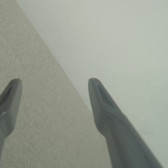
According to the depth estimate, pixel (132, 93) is 77.5 cm from the camera.
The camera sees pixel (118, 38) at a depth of 63.0 cm.
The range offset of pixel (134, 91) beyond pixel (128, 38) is 13.8 cm.
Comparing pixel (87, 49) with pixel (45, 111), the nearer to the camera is pixel (45, 111).
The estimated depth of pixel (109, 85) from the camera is 75.5 cm.
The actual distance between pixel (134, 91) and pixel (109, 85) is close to 11.2 cm.
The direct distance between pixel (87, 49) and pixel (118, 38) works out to 11.7 cm.
